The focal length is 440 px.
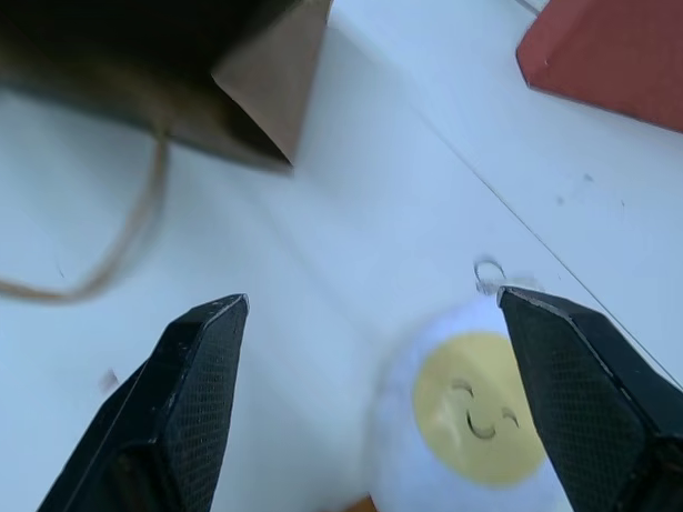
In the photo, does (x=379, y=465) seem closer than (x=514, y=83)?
Yes

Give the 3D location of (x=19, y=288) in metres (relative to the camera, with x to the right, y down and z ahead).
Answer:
(-0.113, 0.011, 0.150)

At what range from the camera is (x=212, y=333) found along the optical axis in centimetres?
8.1

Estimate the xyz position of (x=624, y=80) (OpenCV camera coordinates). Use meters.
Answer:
(0.231, -0.143, 0.358)

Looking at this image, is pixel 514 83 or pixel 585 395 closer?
pixel 585 395

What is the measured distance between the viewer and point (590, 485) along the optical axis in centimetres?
6.9

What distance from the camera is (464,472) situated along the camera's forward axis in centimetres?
13.9

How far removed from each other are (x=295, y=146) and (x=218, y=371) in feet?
0.538

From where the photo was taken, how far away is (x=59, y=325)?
148 mm

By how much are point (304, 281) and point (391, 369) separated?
5.2 cm

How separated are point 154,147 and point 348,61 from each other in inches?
5.94

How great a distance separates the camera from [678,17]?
31.5 centimetres

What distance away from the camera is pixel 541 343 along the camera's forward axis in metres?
0.085

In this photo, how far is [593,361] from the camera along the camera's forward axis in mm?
68

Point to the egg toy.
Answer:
[466,438]

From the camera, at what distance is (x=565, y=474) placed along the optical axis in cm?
7.6

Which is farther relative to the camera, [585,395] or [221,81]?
[221,81]
